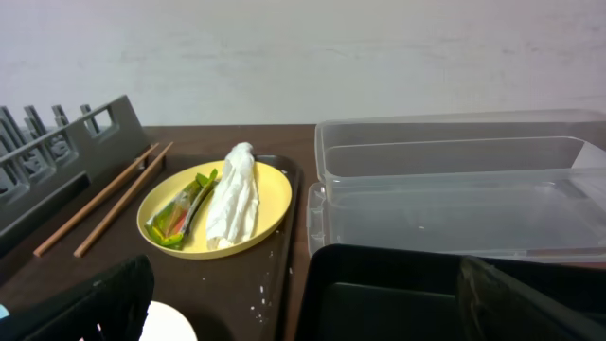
the thin wooden chopstick seen at 144,176 side relative to gripper (left/right)	left
the plate seen at 275,189 side relative to gripper (left/right)	left
tool tip to the plate seen at 275,189 along axis	11.2in
forward gap from the gripper tips along the gripper's axis to the thin wooden chopstick seen at 144,176	13.1in
